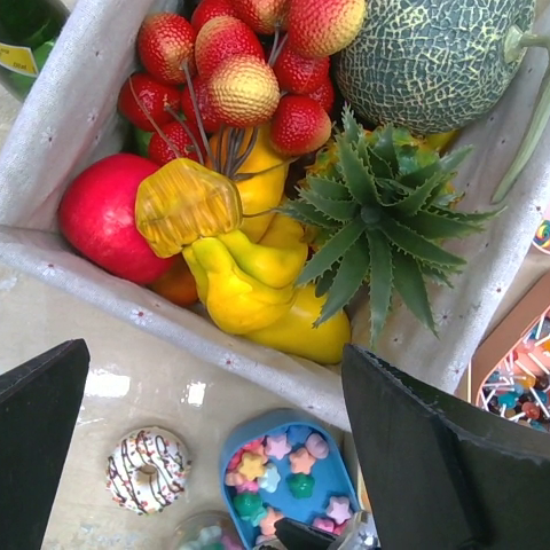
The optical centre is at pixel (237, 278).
Q: If the gripper had to move its fingertip point to the sprinkled doughnut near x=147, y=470, what x, y, z displacement in cm along the camera axes (x right, y down, z forward) would that be?
A: (-6.8, 13.6, 22.4)
